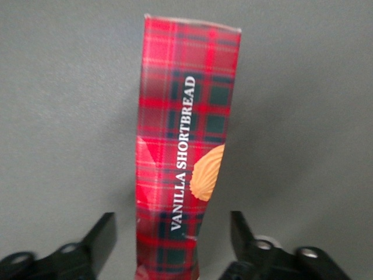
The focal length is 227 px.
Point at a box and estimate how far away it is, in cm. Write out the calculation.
Pixel: (183, 152)
Edge pixels: (135, 147), (222, 154)
Apparent span = sqrt((222 - 135)^2 + (154 - 147)^2) = 87 px
Real span ≈ 4.1 cm
Depth = focal length * real span / apparent span = 227 * 4.1 / 87 = 10.7 cm
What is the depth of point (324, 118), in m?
0.207
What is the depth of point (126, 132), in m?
0.190
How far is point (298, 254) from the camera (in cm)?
9.8
